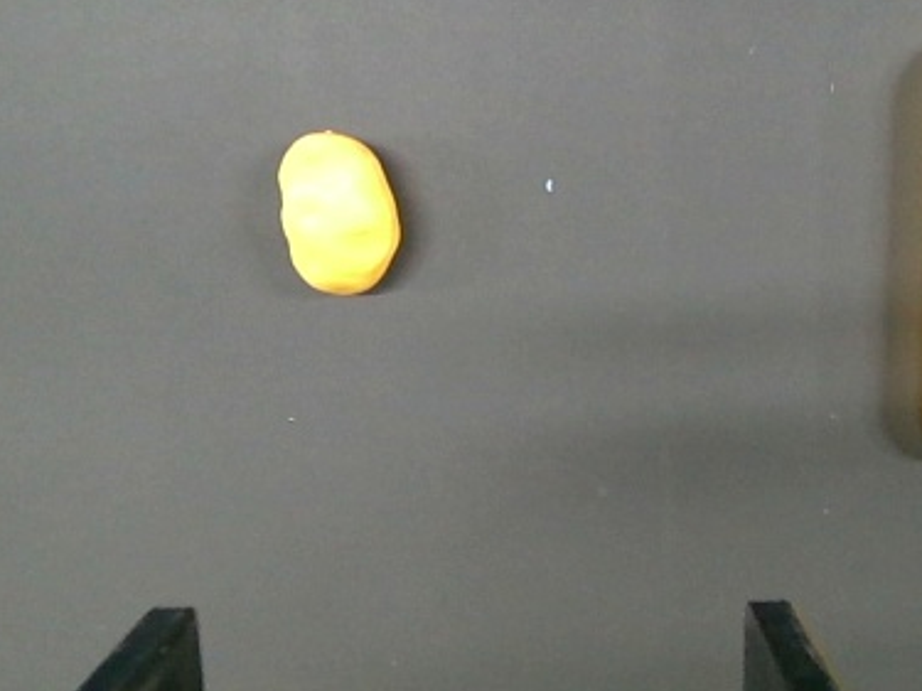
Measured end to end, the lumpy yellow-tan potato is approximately four inches.
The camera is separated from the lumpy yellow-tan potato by twenty-one inches.
